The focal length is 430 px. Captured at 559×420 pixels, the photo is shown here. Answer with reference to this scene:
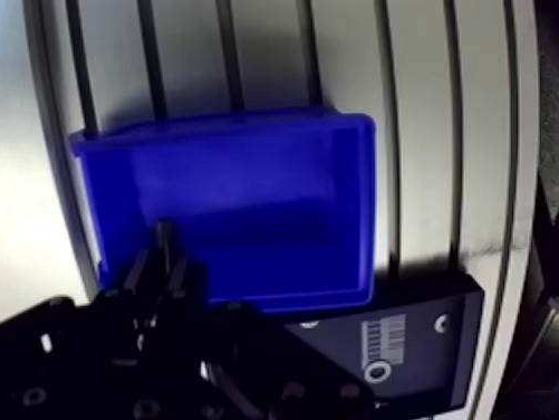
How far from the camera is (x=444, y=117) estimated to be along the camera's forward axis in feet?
0.901

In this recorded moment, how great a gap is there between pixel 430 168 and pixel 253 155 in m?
0.123

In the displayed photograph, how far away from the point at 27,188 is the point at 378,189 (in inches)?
9.66

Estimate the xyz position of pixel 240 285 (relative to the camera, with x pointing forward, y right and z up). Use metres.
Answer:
(0.243, -0.022, -0.043)

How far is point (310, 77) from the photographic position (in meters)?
0.269

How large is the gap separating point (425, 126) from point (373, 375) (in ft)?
0.671

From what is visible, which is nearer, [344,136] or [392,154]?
[344,136]

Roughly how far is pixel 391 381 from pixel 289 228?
16.9 centimetres

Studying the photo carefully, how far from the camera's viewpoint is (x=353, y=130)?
21.4cm

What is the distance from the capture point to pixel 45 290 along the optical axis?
28.9 centimetres

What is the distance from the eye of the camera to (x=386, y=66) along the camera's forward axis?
26.8cm

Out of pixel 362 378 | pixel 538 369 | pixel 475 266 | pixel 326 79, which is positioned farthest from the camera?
pixel 538 369

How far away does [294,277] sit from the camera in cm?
25.0

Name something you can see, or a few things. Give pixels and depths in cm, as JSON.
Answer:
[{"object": "tray", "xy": [230, 201], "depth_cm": 28.5}]

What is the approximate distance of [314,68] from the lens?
0.876ft

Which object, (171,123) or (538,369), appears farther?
(538,369)

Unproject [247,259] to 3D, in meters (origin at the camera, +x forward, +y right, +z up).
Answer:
(0.271, -0.020, -0.032)

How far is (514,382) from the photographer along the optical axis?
5.358 ft
